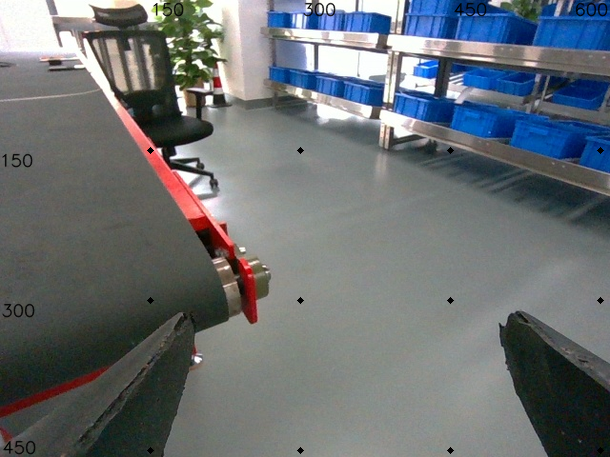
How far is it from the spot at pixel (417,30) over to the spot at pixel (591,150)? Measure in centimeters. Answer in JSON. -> {"value_cm": 143.0}
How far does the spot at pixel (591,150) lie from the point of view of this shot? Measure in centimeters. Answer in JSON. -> {"value_cm": 202.1}
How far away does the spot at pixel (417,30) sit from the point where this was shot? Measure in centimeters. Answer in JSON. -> {"value_cm": 271.6}
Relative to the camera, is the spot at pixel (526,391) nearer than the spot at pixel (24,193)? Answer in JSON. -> {"value": true}
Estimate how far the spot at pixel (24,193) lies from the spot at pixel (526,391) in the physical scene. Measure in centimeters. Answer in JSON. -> {"value_cm": 82.7}
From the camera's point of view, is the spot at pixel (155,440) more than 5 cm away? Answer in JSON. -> {"value": true}
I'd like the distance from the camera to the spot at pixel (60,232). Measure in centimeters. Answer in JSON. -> {"value_cm": 56.4}
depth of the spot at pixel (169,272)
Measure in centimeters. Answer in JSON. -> {"value_cm": 48.7}
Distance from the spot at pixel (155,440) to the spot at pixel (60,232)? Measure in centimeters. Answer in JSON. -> {"value_cm": 59.0}
